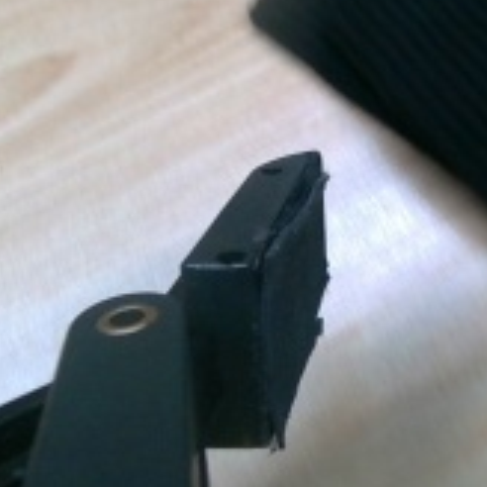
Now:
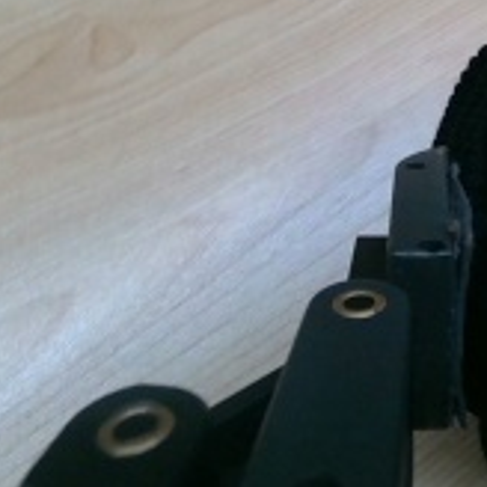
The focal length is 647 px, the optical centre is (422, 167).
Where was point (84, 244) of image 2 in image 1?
[89, 18]
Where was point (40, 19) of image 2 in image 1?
out of view
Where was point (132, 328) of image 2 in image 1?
[123, 82]
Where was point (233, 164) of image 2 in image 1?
out of view
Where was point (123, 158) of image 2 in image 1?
out of view
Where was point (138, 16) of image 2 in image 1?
out of view
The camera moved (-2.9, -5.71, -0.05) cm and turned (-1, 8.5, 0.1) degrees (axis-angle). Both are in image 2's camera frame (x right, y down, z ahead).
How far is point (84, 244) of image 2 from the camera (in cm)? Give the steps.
In image 1: (89, 18)
Lens distortion: small
Corrected for the turn = (89, 18) rotated by (1, -8.5, -0.1) degrees = (-46, -8)
Shift in y = -8 − 244 = -252 px
Pixels from centre = -8 − 167 = -175 px
Depth = (focal length × move down − pixels from centre × move ahead) ÷ shift = (647 × (-5.71) − (-175) × (-0.05)) ÷ (-252) = (-3694.37 − 8.75) ÷ (-252) = -3703.12 ÷ (-252) = 14.7 cm
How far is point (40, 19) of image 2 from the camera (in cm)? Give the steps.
In image 1: out of view, so can't triangulate
Depth ≈ 17.0 cm
